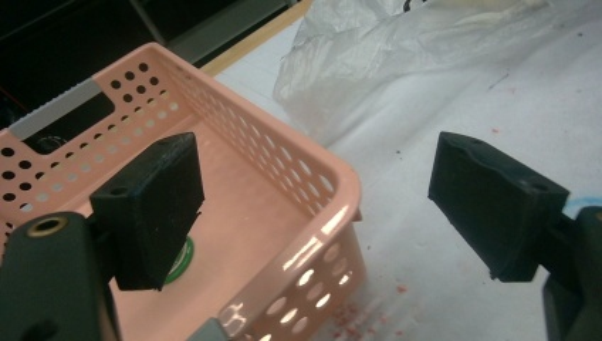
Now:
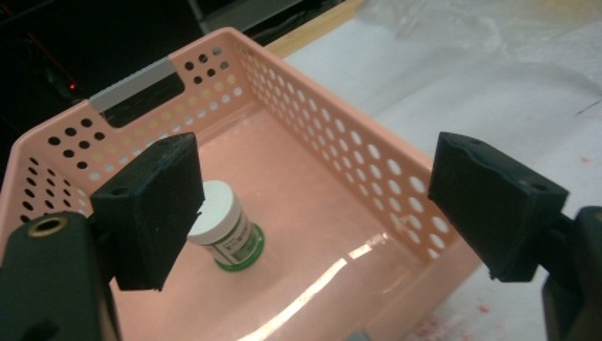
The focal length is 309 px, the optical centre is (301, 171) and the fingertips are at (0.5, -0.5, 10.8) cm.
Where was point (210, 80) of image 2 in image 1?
[142, 97]
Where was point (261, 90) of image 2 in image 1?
[195, 104]
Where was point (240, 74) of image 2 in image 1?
[173, 89]
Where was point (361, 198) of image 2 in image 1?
[297, 205]
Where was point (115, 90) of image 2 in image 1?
[36, 115]
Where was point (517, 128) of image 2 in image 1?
[436, 108]
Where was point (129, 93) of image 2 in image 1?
[53, 117]
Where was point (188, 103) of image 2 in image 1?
[121, 122]
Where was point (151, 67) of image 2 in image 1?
[74, 89]
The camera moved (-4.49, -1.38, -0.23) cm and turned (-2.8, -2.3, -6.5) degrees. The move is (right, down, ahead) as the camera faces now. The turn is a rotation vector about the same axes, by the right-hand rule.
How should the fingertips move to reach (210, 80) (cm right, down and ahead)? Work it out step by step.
Match in image 1: (142, 97)
Lens distortion: small
Corrected for the turn = (142, 97) rotated by (2.8, 2.3, 6.5) degrees = (165, 66)
Disparity in x = 165 - 210 = -45 px
Pixels from centre = 165 - 301 = -136 px
Depth = (focal length * move right - pixels from centre * move ahead) / disparity = (309 * (-4.49) - (-136) * (-0.23)) / (-45) = (-1387.41 - 31.28) / (-45) = -1418.69 / (-45) = 31.5 cm
Right of the camera = (x - centre x) * depth / focal length = (210 - 301) * 31.5 / 309 = -9.3 cm
Down from the camera = (y - centre y) * depth / focal length = (80 - 171) * 31.5 / 309 = -9.3 cm
Offset = (right, down, depth) - fingertips = (-9.3, -9.3, 31.5) - (0.5, -0.5, 10.8) = (-9.8, -8.8, 20.7) cm
Between the fingers? no
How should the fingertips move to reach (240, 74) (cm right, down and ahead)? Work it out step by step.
Match in image 1: (173, 89)
Lens distortion: small
Corrected for the turn = (173, 89) rotated by (2.8, 2.3, 6.5) degrees = (196, 61)
Disparity in x = 196 - 240 = -44 px
Pixels from centre = 196 - 301 = -105 px
Depth = (focal length * move right - pixels from centre * move ahead) / disparity = (309 * (-4.49) - (-105) * (-0.23)) / (-44) = (-1387.41 - 24.15) / (-44) = -1411.56 / (-44) = 32.1 cm
Right of the camera = (x - centre x) * depth / focal length = (240 - 301) * 32.1 / 309 = -6.3 cm
Down from the camera = (y - centre y) * depth / focal length = (74 - 171) * 32.1 / 309 = -10.1 cm
Offset = (right, down, depth) - fingertips = (-6.3, -10.1, 32.1) - (0.5, -0.5, 10.8) = (-6.8, -9.6, 21.3) cm
Between the fingers? no
